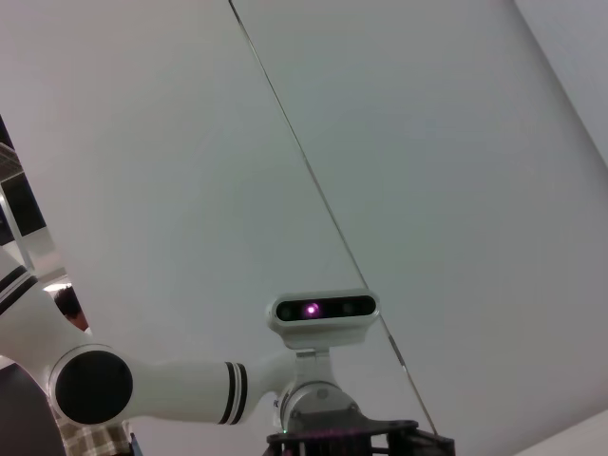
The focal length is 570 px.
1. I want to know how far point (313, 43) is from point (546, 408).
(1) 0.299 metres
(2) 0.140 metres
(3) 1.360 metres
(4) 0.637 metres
(4)
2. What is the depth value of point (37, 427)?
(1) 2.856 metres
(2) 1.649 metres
(1)
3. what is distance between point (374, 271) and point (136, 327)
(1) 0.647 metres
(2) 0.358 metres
(2)
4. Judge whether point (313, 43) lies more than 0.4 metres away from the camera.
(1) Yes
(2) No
(1)
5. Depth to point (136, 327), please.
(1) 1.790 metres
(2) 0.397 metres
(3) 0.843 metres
(3)
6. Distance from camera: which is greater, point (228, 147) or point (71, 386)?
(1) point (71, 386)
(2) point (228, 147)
(2)
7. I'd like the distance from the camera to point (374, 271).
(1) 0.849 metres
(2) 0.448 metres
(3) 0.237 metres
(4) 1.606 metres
(1)
